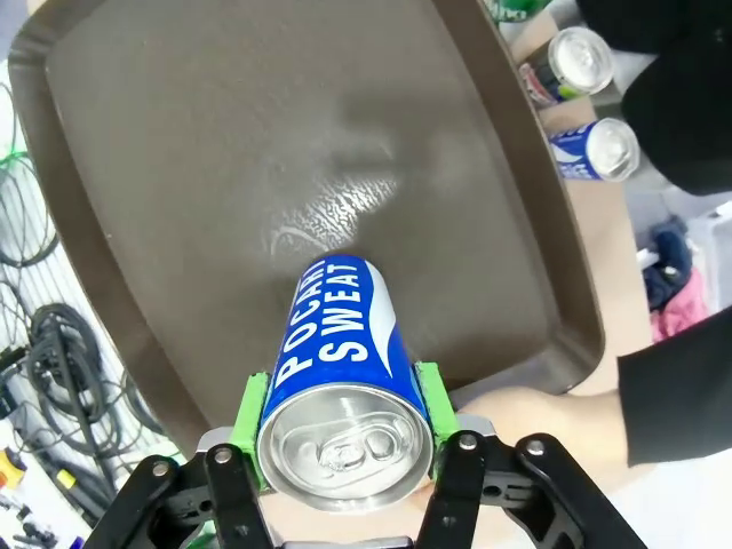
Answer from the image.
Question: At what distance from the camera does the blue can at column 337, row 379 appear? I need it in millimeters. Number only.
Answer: 107

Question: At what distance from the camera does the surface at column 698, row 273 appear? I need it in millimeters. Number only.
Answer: 1191

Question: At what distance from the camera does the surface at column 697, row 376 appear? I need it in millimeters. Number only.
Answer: 178

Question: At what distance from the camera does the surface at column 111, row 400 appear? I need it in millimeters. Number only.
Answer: 659

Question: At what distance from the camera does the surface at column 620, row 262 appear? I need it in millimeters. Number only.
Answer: 431

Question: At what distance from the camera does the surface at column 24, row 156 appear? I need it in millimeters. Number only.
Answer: 533

